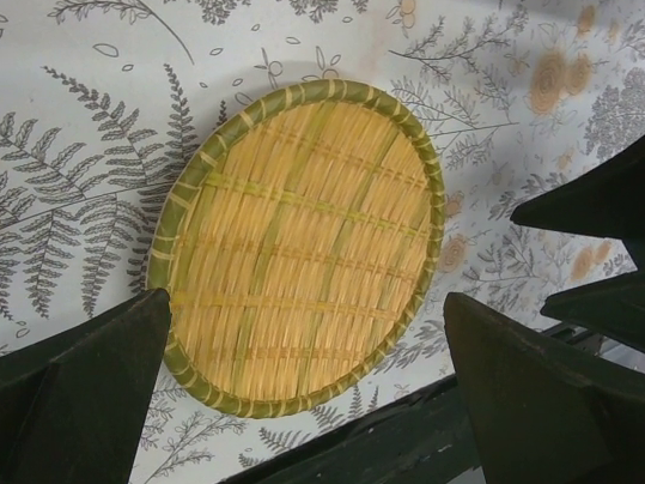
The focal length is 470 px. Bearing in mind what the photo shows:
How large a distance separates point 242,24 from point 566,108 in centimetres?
28.2

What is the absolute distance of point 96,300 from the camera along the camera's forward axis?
19.8 cm

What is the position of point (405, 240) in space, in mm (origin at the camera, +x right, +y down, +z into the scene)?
(49, -1, 282)

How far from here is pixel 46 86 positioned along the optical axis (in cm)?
16.3

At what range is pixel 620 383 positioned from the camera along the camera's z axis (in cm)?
7.7

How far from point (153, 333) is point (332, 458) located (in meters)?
0.25

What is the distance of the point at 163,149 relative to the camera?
0.640ft

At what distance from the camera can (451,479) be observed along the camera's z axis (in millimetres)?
466

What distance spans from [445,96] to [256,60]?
0.13 metres

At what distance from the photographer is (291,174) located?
223 millimetres

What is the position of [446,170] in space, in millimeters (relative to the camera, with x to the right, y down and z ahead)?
(81, -46, 308)

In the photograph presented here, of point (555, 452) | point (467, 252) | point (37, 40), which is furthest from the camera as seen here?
point (467, 252)

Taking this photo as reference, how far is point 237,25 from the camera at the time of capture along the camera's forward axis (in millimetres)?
197

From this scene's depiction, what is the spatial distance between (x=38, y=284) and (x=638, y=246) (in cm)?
33.6

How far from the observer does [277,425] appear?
29.1 cm

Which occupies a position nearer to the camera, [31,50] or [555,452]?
[555,452]

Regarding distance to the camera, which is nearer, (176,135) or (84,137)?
(84,137)

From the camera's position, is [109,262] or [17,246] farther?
[109,262]

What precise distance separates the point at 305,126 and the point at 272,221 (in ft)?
0.16

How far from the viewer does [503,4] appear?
28.8cm

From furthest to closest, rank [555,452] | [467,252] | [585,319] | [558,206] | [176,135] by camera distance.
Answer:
1. [467,252]
2. [558,206]
3. [585,319]
4. [176,135]
5. [555,452]

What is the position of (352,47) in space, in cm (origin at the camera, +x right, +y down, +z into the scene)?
(1.5, -9.7, 23.4)

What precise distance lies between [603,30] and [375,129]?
252mm
